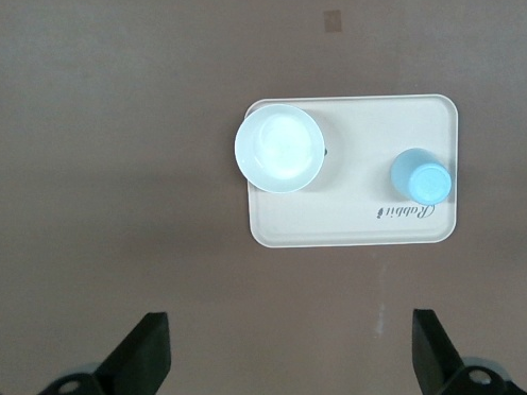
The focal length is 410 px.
> Avoiding the light blue cup: gripper up or down in frame?
A. up
B. down
B.
> If the white bowl near (278, 139) marks the destination, how far should the light blue cup near (420, 178) travel left/right, up/down and forward/back as the camera sees it?
A. 185mm left, 53mm down, 59mm forward
B. 185mm left, 53mm up, 59mm forward
C. 185mm right, 53mm down, 59mm forward
D. 185mm right, 53mm up, 59mm forward
B.
